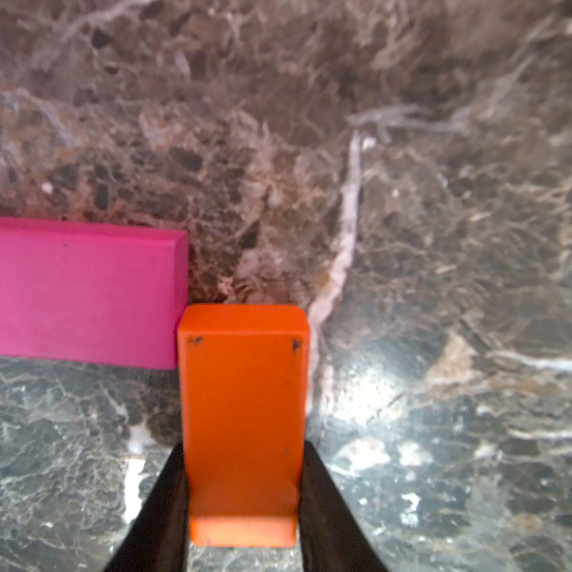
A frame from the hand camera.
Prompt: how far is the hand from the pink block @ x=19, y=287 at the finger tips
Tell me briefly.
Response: I'd put it at 7.3 cm.

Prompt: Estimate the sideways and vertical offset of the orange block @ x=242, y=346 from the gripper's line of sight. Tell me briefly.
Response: Needs 0.0 cm left and 4.4 cm up to point at the orange block @ x=242, y=346.

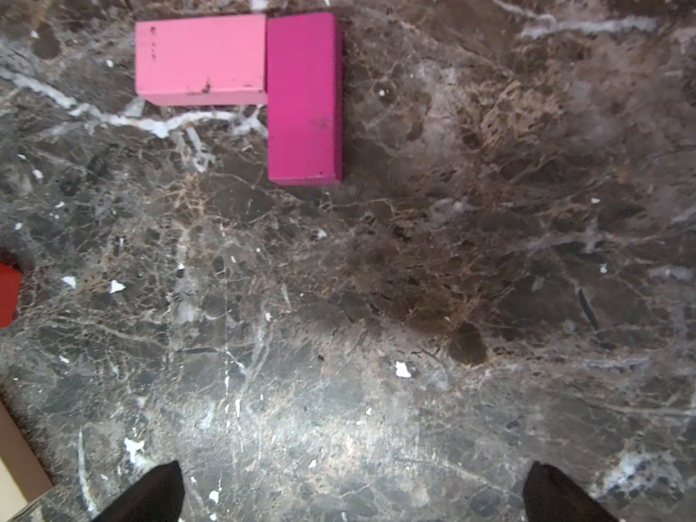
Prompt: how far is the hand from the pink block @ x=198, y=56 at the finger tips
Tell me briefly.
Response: I'd put it at 16.3 cm.

